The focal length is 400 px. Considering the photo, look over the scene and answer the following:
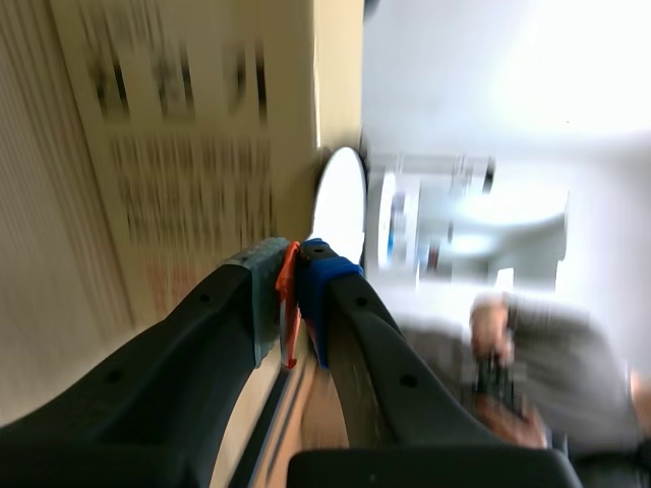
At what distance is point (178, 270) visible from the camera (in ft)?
0.60

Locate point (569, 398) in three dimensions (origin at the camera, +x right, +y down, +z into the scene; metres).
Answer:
(0.498, 0.328, 0.824)

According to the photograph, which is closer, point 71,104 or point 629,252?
point 71,104

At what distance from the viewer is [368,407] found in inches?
2.61

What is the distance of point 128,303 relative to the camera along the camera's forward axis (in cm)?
20.3

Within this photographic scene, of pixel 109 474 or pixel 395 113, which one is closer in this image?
pixel 109 474

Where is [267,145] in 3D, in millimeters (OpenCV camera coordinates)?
(-24, -35, 146)

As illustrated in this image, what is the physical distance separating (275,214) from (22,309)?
0.332 feet

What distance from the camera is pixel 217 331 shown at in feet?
0.26

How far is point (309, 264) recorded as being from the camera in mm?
99

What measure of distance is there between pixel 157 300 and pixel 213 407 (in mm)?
132

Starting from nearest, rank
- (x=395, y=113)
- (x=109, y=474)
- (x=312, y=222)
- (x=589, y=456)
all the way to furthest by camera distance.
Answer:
(x=109, y=474)
(x=312, y=222)
(x=589, y=456)
(x=395, y=113)

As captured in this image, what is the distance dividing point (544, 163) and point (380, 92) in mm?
1195

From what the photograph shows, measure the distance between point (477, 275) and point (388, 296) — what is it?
62.2cm

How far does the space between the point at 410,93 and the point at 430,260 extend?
1179 millimetres

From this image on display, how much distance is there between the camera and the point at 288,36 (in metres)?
0.13

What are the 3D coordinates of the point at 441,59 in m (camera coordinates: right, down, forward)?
(0.469, -0.776, 1.677)

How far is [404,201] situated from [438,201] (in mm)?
277

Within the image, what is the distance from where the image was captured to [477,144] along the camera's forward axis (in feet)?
7.92

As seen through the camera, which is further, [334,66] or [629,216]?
[629,216]

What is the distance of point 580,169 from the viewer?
2391mm

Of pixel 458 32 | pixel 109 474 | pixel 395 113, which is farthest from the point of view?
pixel 395 113

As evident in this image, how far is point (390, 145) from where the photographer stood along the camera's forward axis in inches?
101.45
